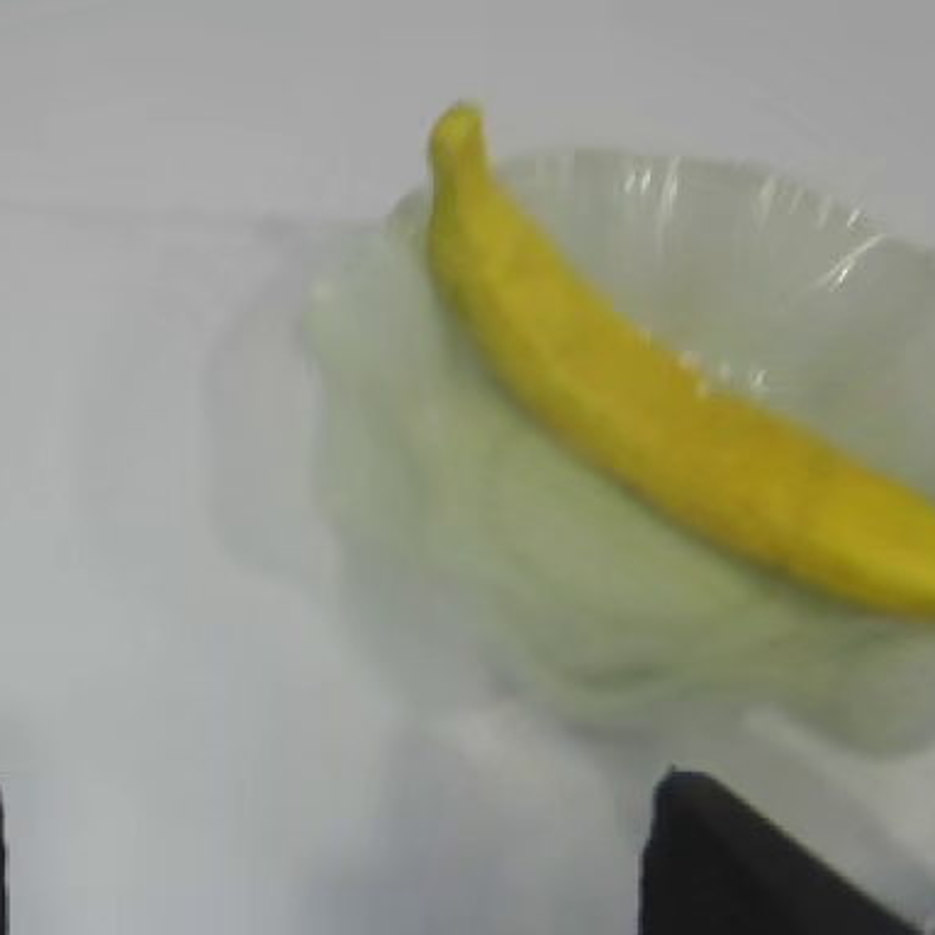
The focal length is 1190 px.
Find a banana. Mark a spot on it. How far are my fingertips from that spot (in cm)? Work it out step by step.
Where the fingertips would meet: pixel (325, 860), depth ~ 12.0 cm
Banana: pixel (717, 461), depth ~ 35.1 cm
Forward = object depth - fingertip depth = 35.1 - 12.0 = 23.1 cm
Right of the fingertips ~ 11.9 cm
Down from the fingertips ~ -5.6 cm
Distance = sqrt(forward**2 + right**2 + down**2) = sqrt(23.1**2 + 11.9**2 + (-5.6)**2) = 26.6 cm
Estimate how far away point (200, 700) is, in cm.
32.8
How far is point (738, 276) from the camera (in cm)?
39.8
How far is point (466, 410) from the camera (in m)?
0.386
